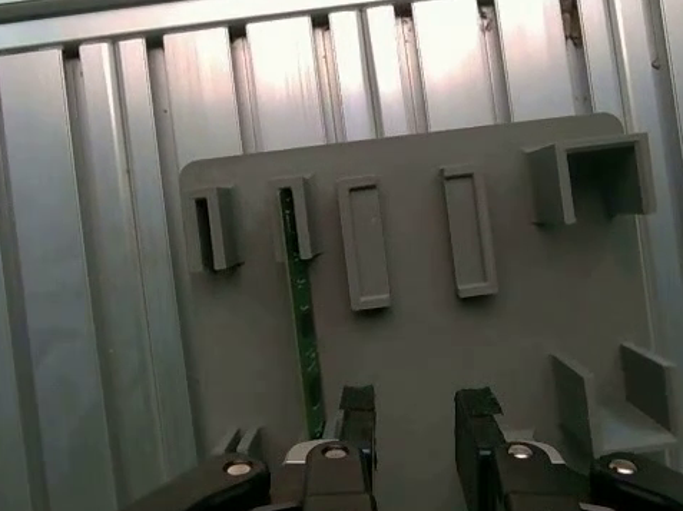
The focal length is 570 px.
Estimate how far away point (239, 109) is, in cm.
27.3
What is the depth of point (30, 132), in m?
0.267
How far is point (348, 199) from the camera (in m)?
0.250
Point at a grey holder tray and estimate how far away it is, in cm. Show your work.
Position in the image: (473, 254)
Edge pixels: (193, 359), (646, 306)
Apparent span = √((646 - 193)² + (359 - 306)²) = 456 px
Real span ≈ 21.0 cm
Depth = focal length × real span / apparent span = 570 × 21.0 / 456 = 26.2 cm
